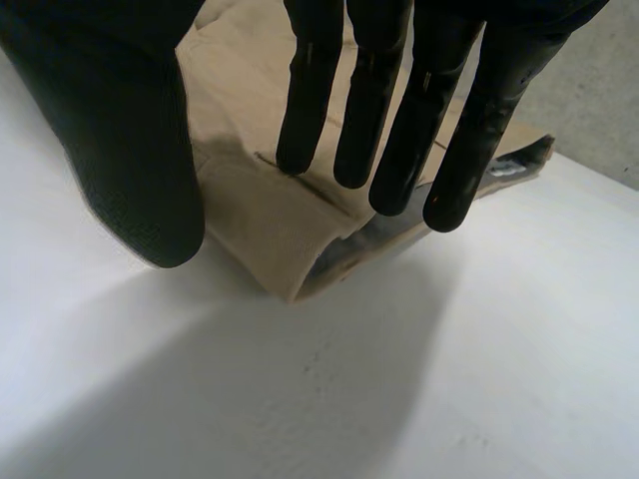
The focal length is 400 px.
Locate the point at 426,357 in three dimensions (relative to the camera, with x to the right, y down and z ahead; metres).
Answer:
(0.062, 0.068, 0.220)

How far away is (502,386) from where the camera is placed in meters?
0.219

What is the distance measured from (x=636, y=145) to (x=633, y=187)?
0.055 metres

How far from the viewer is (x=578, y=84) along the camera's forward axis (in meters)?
0.508

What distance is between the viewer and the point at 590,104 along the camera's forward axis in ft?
1.670

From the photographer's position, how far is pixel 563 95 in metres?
0.521

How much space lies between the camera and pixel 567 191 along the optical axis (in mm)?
419

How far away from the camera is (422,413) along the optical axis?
19.6cm

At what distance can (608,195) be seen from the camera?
1.492 feet

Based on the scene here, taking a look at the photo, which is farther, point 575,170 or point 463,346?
point 575,170

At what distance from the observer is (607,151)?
517 mm

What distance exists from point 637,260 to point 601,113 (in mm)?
258

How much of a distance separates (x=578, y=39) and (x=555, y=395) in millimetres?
475

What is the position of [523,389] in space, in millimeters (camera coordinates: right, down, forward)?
(118, 87, 221)

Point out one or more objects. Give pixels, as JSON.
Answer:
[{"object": "shorts", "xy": [251, 210]}]

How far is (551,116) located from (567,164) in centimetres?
7.5

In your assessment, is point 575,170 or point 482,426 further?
point 575,170
